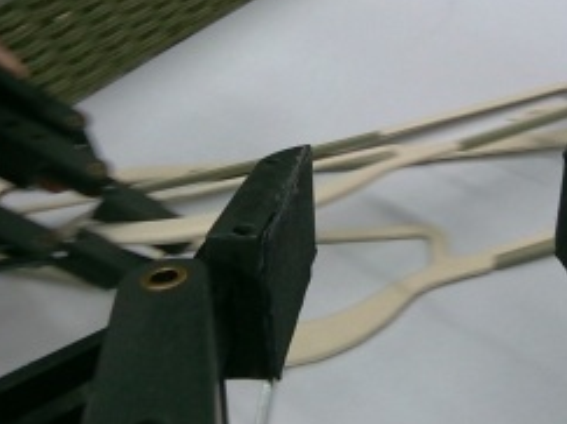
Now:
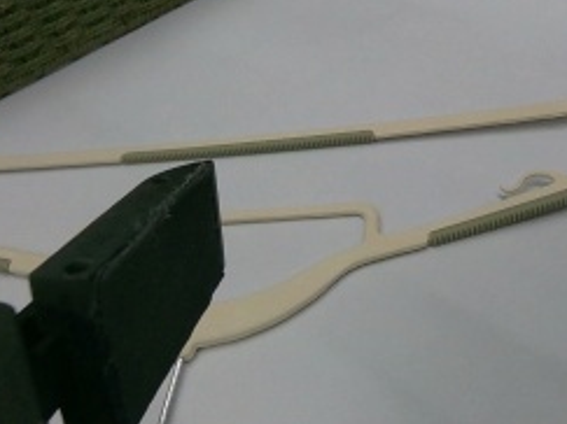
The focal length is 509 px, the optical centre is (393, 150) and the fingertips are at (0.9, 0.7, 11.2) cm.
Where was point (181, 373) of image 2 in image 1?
[272, 390]
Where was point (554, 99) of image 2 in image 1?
out of view
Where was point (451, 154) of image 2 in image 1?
[509, 177]
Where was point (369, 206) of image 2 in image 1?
[435, 228]
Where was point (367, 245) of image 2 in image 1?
[435, 268]
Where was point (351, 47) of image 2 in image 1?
[399, 62]
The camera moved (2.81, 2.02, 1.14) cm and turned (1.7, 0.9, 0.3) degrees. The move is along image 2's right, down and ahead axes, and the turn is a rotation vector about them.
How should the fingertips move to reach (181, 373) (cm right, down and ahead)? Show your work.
In image 1: (272, 390)
Lens distortion: small
With the camera's turn undone = (272, 390) rotated by (-1.7, -0.9, -0.3) degrees = (263, 410)
Shift in x = 263 - 181 = 82 px
Pixels from centre = 263 - 393 = -130 px
Depth = (focal length · move right - pixels from centre · move ahead) / shift = (509 · 2.81 - (-130) · 1.14) / 82 = (1430.29 - (-148.2)) / 82 = 1578.49 / 82 = 19.2 cm
Right of the camera = (x - centre x) · depth / focal length = (181 - 393) · 19.2 / 509 = -8.0 cm
Down from the camera = (y - centre y) · depth / focal length = (373 - 150) · 19.2 / 509 = 8.4 cm
Offset = (right, down, depth) - fingertips = (-8.0, 8.4, 19.2) - (0.9, 0.7, 11.2) = (-8.9, 7.7, 8.0) cm
Between the fingers? no
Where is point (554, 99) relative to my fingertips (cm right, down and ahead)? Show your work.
In image 1: out of view, so can't triangulate
Depth by eye ≈ 29.2 cm
Right of the camera = (x - centre x) · depth / focal length = (554 - 393) · 29.2 / 509 = 9.2 cm
Down from the camera = (y - centre y) · depth / focal length = (99 - 150) · 29.2 / 509 = -2.9 cm
Offset = (right, down, depth) - fingertips = (9.2, -2.9, 29.2) - (0.9, 0.7, 11.2) = (8.3, -3.6, 18.0) cm
Between the fingers? no
